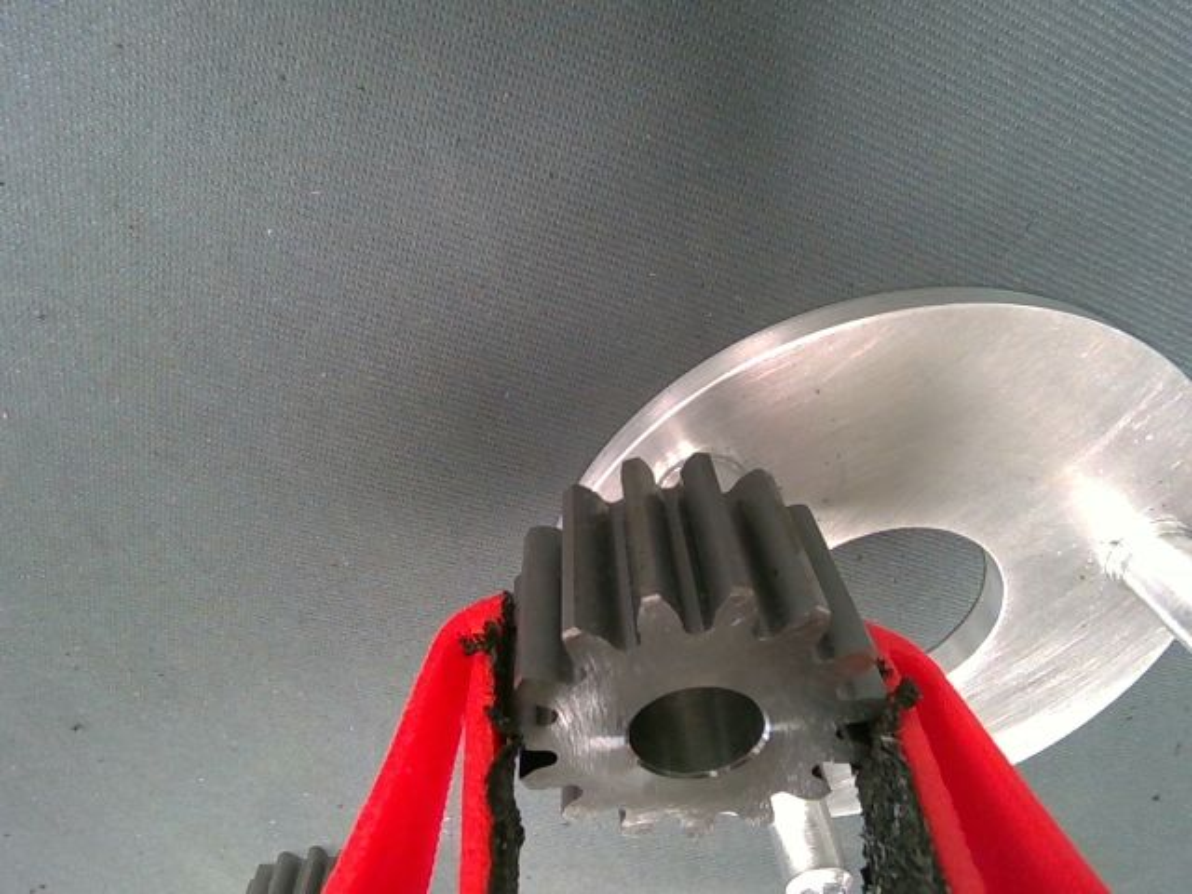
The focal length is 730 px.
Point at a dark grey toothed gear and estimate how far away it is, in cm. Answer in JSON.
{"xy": [697, 656], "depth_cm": 7.3}
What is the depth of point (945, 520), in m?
0.132
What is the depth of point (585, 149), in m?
0.099
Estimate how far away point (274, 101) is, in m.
0.093
